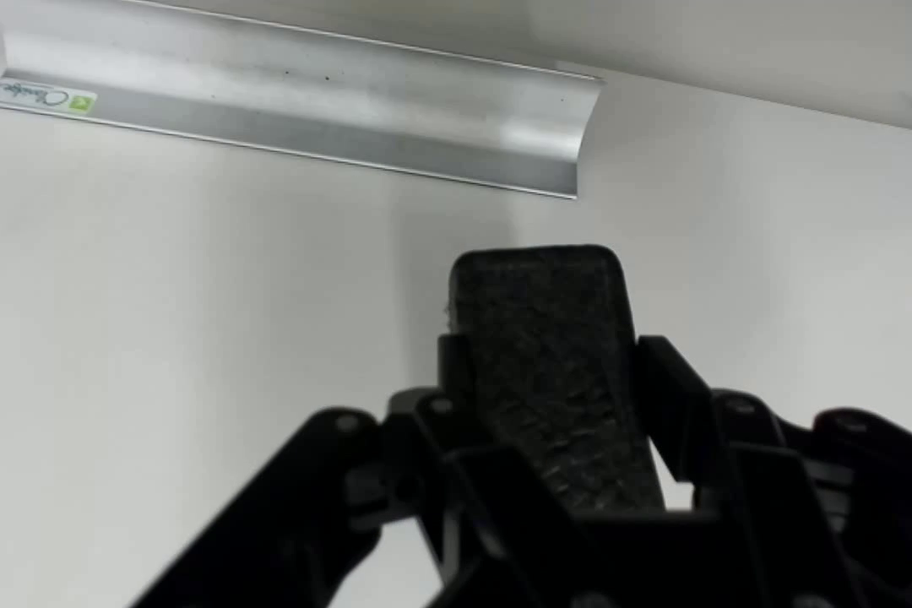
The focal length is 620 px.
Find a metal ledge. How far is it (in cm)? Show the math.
Position in the image: (138, 64)
Edges: (5, 43), (582, 135)
Size in pixels = √((582 − 5)² + (135 − 43)²) = 584 px
True size ≈ 30.1 cm
Distance from the camera = focal length × true size ÷ size in pixels = 620 × 30.1 ÷ 584 = 32.0 cm
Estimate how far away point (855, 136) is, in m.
0.392
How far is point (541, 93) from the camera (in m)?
0.313
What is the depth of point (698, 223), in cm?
34.2
